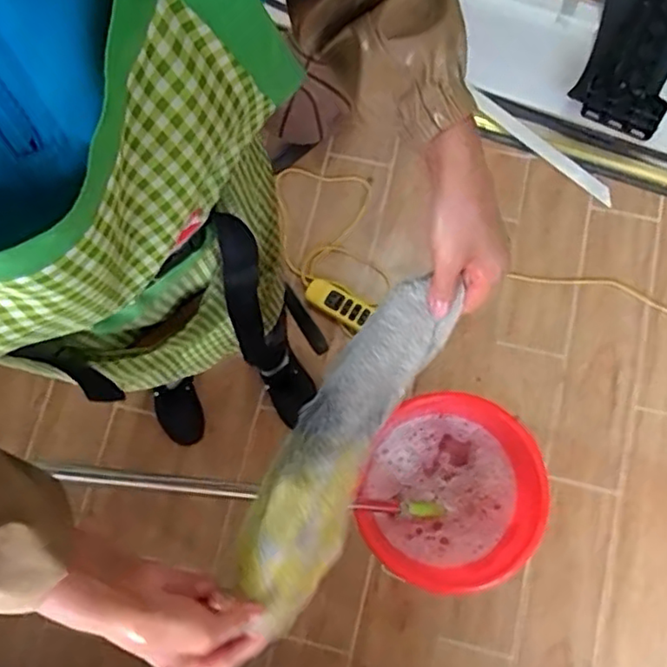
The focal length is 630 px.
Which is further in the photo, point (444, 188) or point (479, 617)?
point (479, 617)

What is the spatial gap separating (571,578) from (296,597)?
91.7 centimetres

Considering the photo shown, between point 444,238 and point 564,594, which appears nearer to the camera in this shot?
point 444,238

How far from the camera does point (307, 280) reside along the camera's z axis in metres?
1.355

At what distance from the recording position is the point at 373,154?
4.646ft

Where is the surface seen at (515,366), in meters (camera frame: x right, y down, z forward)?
(0.392, 0.072, 1.350)

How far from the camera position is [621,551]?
124.2 cm

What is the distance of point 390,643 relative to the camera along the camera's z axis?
1.228 meters

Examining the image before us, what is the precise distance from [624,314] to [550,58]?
0.621 meters

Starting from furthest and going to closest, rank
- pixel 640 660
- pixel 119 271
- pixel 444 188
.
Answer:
pixel 640 660 → pixel 444 188 → pixel 119 271

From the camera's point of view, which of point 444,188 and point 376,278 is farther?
point 376,278

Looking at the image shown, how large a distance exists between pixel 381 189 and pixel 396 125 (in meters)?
0.991

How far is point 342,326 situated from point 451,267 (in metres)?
0.869

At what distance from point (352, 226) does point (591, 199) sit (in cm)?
52.3

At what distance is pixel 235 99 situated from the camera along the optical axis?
284mm

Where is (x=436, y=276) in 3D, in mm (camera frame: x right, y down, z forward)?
(78, -43, 475)

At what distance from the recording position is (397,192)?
1.449 metres

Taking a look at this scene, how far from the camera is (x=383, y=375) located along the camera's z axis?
497 mm

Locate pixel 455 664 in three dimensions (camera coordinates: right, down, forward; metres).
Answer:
(0.238, 0.646, 1.220)

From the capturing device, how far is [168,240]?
30.9cm

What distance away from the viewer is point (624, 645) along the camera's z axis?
121.1cm

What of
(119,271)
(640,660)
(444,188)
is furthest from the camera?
(640,660)

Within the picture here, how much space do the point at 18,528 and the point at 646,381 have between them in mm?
1226
